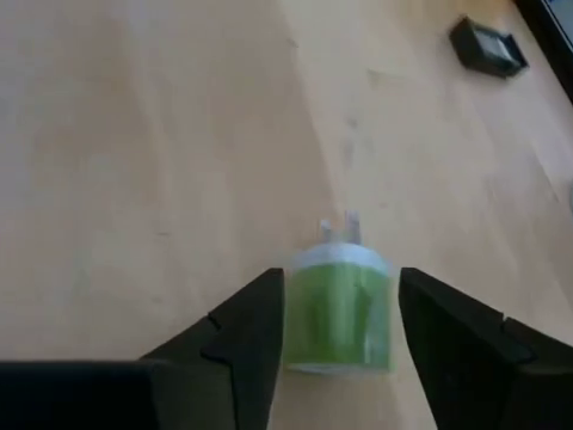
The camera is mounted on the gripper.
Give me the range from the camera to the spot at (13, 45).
13.0 centimeters.
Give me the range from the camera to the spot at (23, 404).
3.7 centimeters.
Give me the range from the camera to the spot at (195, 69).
16.1 centimeters.
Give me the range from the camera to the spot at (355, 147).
18.7 centimeters.
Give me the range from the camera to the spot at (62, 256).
11.1 centimeters.
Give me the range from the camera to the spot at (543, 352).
5.9 centimeters.
